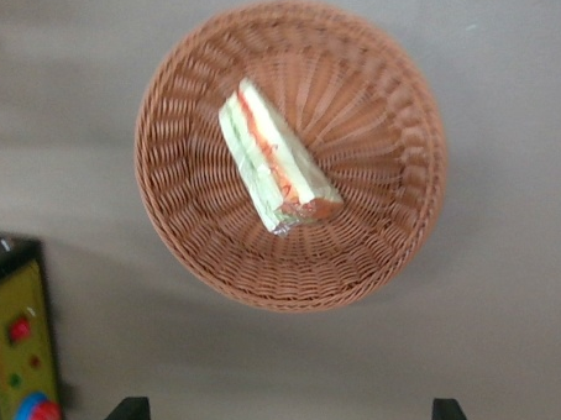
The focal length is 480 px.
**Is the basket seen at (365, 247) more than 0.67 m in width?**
No.

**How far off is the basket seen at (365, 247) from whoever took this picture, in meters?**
Approx. 0.513 m.

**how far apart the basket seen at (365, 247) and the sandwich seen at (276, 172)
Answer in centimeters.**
Approx. 15.4 cm.

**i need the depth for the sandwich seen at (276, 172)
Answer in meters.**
Approx. 0.398 m.

